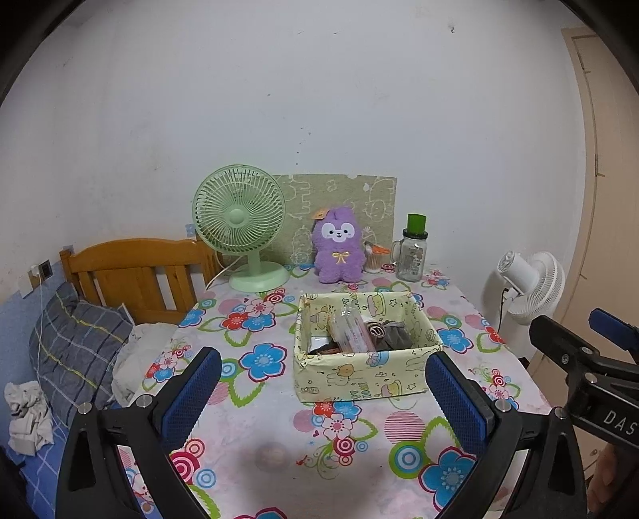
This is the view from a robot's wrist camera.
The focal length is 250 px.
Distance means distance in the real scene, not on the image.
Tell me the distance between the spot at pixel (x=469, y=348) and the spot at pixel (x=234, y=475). 17.5 inches
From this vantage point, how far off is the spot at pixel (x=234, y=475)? 8.2 inches
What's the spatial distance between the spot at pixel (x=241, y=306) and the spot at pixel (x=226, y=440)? 13.4 inches
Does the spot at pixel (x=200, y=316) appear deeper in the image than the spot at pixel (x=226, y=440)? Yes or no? yes
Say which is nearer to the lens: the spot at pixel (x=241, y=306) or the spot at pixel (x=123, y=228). the spot at pixel (x=241, y=306)
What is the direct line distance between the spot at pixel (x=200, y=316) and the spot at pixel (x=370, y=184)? 23.0 inches
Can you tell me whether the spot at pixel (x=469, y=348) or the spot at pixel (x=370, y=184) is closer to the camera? the spot at pixel (x=469, y=348)
